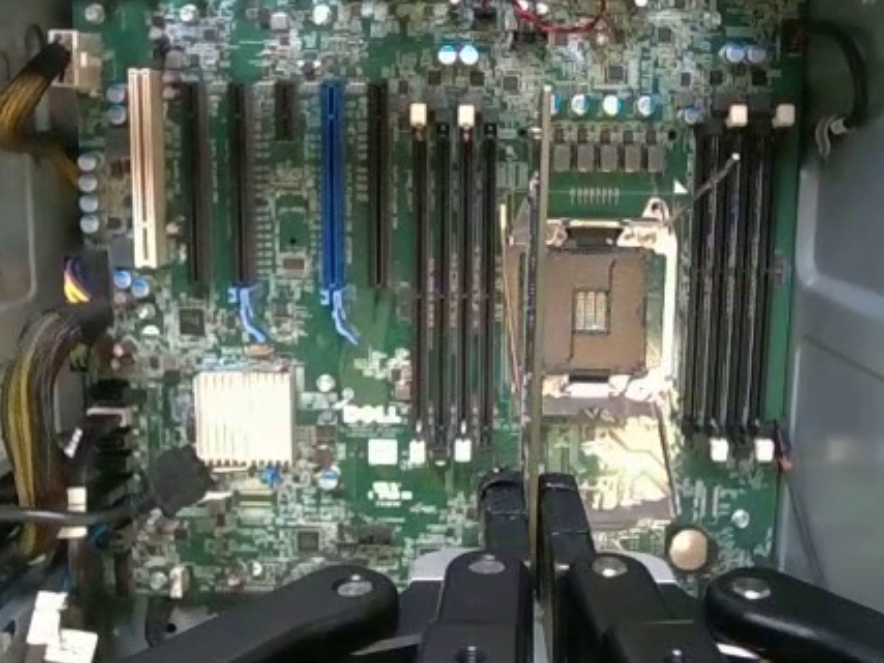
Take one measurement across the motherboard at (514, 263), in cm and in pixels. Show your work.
Actual span ≈ 30.6 cm
Endpoints: (109, 278), (790, 253)
Apparent span = sqrt((790 - 109)^2 + (278 - 253)^2) = 681 px
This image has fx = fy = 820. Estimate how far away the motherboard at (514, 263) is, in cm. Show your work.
Distance from the camera = focal length * actual span / apparent span = 820 * 30.6 / 681 = 36.8 cm
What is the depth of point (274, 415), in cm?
37.3
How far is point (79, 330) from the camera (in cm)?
30.3
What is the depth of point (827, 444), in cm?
33.3
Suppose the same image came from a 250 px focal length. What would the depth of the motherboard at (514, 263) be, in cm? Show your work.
Distance from the camera = focal length * actual span / apparent span = 250 * 30.6 / 681 = 11.2 cm
